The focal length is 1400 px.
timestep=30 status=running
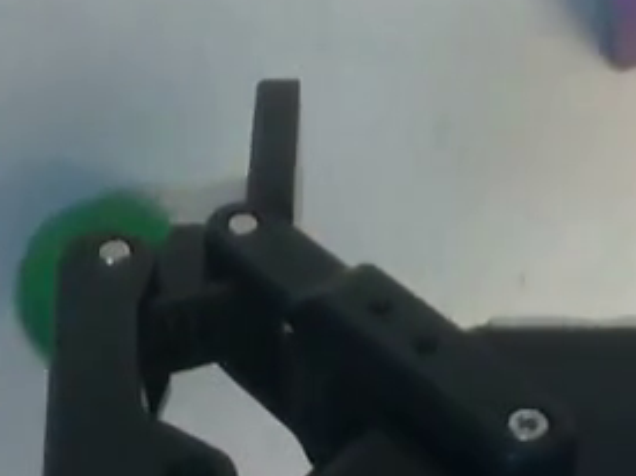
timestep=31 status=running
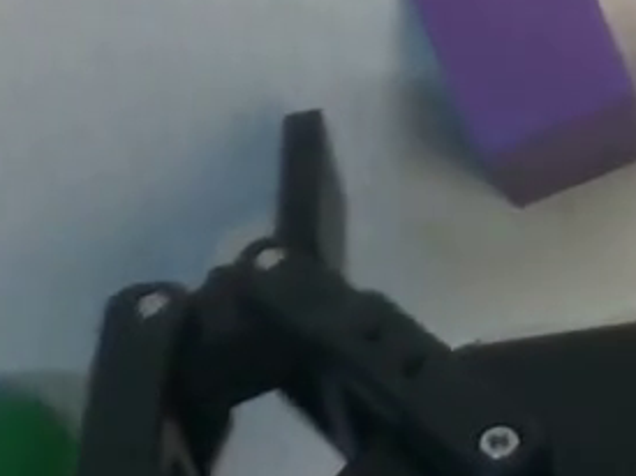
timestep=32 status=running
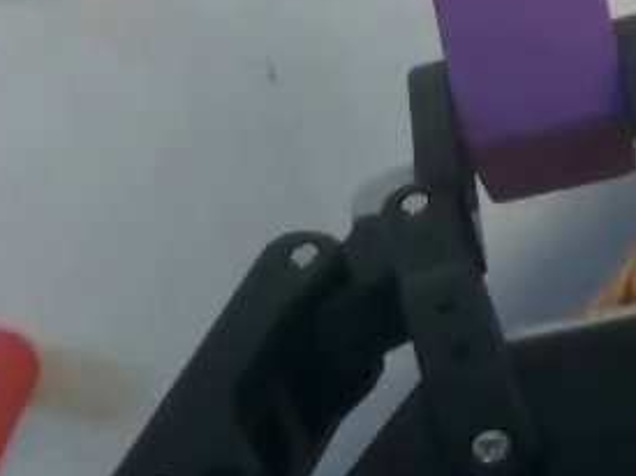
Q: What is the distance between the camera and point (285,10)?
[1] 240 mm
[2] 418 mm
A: 2
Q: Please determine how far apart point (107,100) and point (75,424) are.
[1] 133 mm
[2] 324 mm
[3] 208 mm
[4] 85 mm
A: 1
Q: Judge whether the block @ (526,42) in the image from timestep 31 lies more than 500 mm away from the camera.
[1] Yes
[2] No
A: 2
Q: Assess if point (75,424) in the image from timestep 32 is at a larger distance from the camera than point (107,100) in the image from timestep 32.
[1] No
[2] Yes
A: 2
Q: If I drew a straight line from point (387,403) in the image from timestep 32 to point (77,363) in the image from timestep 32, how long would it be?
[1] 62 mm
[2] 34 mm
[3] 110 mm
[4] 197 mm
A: 3
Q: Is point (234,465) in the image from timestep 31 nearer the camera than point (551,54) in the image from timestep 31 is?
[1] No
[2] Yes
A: 1
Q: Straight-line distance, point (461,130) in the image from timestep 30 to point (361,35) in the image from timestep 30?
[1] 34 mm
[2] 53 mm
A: 1
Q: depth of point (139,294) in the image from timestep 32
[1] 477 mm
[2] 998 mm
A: 1
